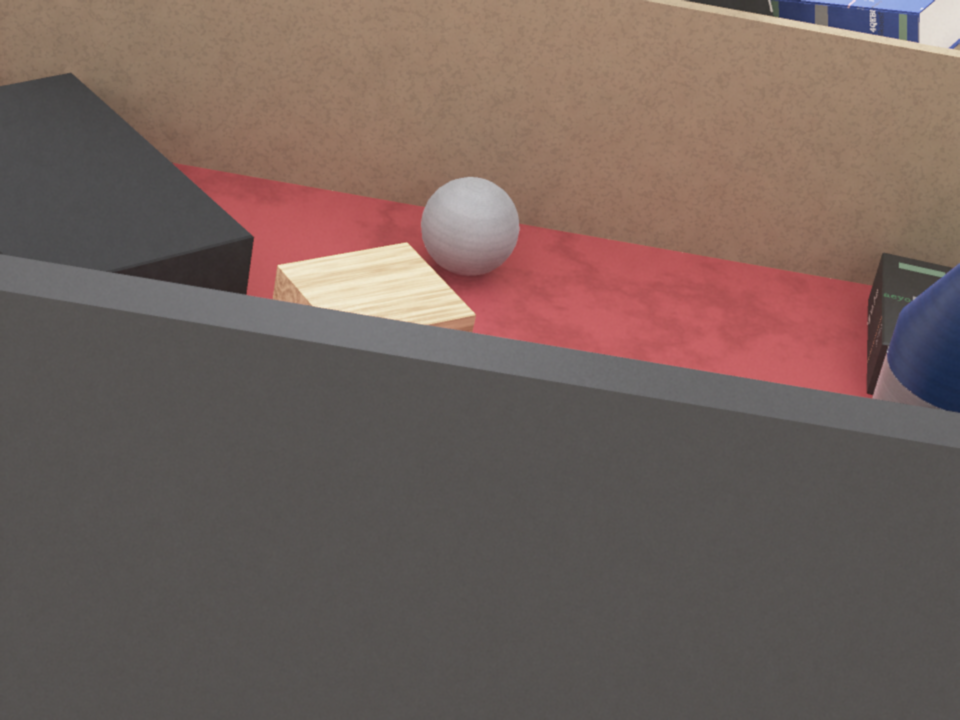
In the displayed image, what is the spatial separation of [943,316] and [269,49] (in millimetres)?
347

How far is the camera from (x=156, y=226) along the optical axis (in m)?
0.975

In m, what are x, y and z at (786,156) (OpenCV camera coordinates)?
(0.137, -0.091, 1.076)

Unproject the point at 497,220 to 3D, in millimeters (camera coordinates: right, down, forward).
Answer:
(7, -60, 1034)

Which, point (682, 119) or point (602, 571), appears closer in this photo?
point (602, 571)

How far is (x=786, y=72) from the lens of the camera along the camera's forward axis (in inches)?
41.46

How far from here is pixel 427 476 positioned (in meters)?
0.772

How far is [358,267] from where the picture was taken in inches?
37.62

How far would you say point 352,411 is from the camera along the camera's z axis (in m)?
0.759

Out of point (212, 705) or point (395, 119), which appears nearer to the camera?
point (212, 705)

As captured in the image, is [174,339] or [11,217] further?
[11,217]

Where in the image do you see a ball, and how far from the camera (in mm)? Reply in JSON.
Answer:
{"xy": [470, 226], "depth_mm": 1030}

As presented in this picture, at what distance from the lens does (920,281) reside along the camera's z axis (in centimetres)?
106.6

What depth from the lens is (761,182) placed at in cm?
108.4

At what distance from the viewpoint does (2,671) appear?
82.6cm

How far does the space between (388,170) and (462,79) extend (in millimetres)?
58

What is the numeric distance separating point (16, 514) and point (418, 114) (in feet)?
1.151

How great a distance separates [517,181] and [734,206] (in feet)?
0.324
